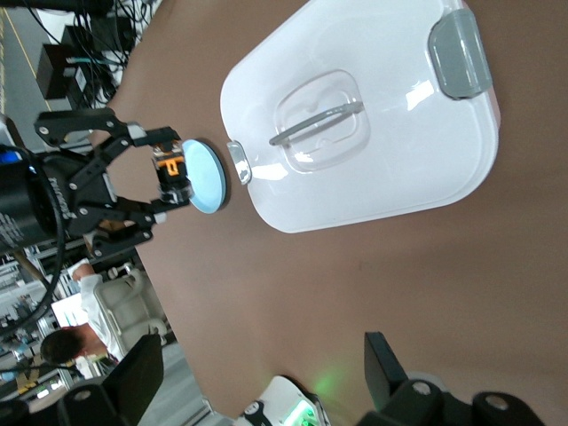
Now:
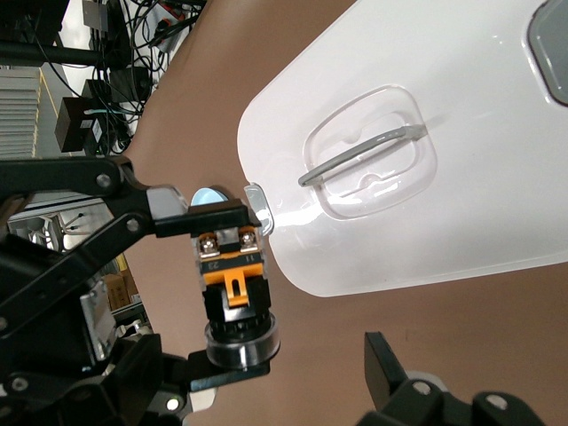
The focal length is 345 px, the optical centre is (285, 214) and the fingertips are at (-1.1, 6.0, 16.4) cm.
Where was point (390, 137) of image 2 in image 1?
[335, 111]
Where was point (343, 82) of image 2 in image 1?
[305, 62]
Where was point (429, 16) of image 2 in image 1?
[367, 17]
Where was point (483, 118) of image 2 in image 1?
[400, 100]
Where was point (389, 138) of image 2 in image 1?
[335, 112]
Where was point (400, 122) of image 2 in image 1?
[346, 99]
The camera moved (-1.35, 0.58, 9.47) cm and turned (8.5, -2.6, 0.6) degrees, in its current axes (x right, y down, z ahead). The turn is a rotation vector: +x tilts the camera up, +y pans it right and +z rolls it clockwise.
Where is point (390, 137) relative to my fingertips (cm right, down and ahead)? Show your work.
In image 1: (335, 111)
Lens distortion: small
With the camera's turn undone = (335, 111) rotated by (-8.5, 2.6, -0.6) degrees = (348, 164)
Parallax in x = 348 - 390 = -42 px
Pixels from centre = 348 - 285 = 63 px
Depth = (focal length × move right - pixels from centre × move ahead) / parallax = (345 × (-1.35) - 63 × 9.47) / (-42) = (-465.75 - 596.61) / (-42) = -1062.36 / (-42) = 25.3 cm
Right of the camera = (x - centre x) × depth / focal length = (390 - 285) × 25.3 / 345 = 7.7 cm
Down from the camera = (y - centre y) × depth / focal length = (137 - 214) × 25.3 / 345 = -5.6 cm
Offset = (right, down, depth) - fingertips = (7.7, -5.6, 25.3) - (-1.1, 6.0, 16.4) = (8.8, -11.6, 8.9) cm
Would the fingertips close on that exact spot? no
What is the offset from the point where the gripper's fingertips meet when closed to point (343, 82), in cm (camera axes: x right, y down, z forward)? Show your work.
In image 1: (305, 62)
Lens distortion: small
With the camera's turn undone = (305, 62) rotated by (-8.5, 2.6, -0.6) degrees = (318, 119)
Parallax in y = 119 - 82 = 37 px
Pixels from centre = 119 - 214 = -95 px
Depth = (focal length × move down - pixels from centre × move ahead) / parallax = (345 × 0.58 - (-95) × 9.47) / 37 = (200.1 - (-899.65)) / 37 = 1099.75 / 37 = 29.7 cm
Right of the camera = (x - centre x) × depth / focal length = (343 - 285) × 29.7 / 345 = 5.0 cm
Down from the camera = (y - centre y) × depth / focal length = (82 - 214) × 29.7 / 345 = -11.4 cm
Offset = (right, down, depth) - fingertips = (5.0, -11.4, 29.7) - (-1.1, 6.0, 16.4) = (6.1, -17.4, 13.3) cm
Would the fingertips close on that exact spot? no
